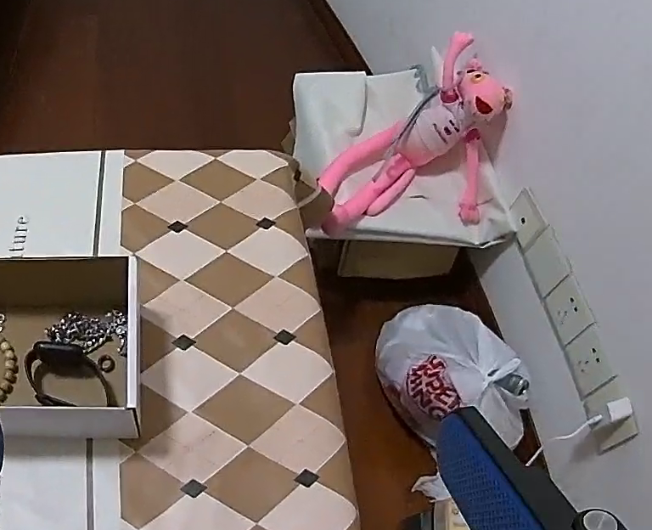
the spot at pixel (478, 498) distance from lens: 0.10 m
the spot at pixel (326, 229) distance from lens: 0.83 m
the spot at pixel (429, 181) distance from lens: 0.97 m
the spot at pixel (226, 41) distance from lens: 1.46 m
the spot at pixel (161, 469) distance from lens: 0.35 m
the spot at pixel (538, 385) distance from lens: 0.85 m
